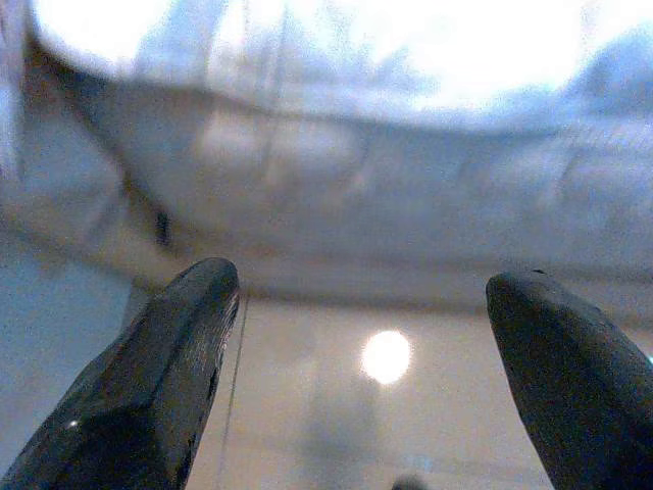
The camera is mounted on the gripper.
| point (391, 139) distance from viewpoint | 26.9 cm. |
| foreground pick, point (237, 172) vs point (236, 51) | Point (236, 51). |
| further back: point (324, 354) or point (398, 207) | Point (324, 354). |
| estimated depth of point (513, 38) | 21.1 cm. |
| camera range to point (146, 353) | 6.4 cm. |
